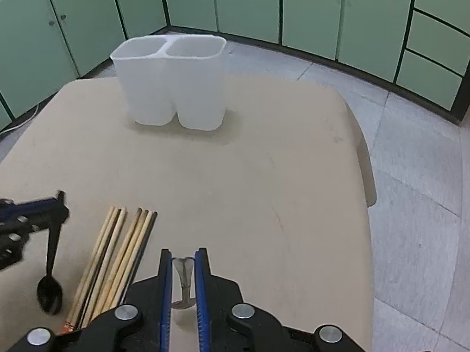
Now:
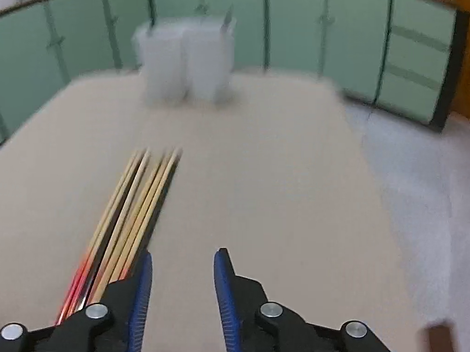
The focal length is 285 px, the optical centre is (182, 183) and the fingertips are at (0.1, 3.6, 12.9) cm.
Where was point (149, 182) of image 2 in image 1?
[129, 234]
